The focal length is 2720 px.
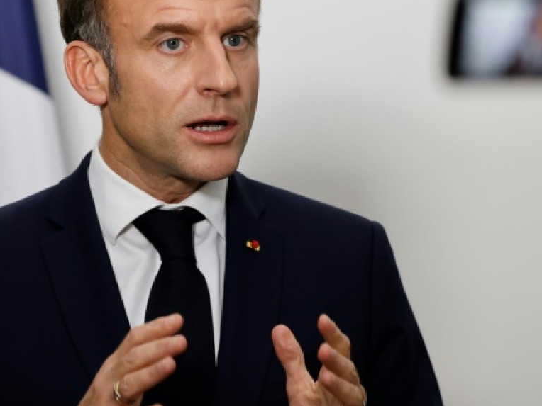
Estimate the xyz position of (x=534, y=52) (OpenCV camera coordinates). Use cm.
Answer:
(18, -10, 184)

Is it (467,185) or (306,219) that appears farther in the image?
(467,185)

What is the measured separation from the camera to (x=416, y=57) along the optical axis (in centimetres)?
589

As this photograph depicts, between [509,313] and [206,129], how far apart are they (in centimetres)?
210

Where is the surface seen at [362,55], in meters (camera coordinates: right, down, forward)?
(0.20, -0.32, 5.88)

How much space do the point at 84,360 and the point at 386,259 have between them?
67 cm

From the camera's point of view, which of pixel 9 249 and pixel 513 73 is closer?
pixel 513 73

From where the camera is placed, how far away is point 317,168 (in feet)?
19.2

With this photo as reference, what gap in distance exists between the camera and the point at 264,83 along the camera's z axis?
19.3 feet

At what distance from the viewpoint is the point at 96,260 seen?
13.2ft

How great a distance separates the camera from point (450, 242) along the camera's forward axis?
19.6 ft

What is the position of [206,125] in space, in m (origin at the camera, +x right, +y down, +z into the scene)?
(-0.10, -0.12, 4.06)

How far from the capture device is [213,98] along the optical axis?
13.2 ft

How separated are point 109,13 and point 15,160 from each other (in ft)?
4.84

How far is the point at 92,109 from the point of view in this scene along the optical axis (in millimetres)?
5973

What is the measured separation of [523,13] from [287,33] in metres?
4.08

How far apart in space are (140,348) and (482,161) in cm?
277

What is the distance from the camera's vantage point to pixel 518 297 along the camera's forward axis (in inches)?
237

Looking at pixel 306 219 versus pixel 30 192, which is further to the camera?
pixel 30 192

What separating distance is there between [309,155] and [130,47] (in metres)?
1.74

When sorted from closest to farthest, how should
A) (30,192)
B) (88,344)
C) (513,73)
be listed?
(513,73) → (88,344) → (30,192)

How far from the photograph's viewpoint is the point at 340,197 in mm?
5898

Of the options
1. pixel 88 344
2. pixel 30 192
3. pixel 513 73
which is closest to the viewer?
pixel 513 73
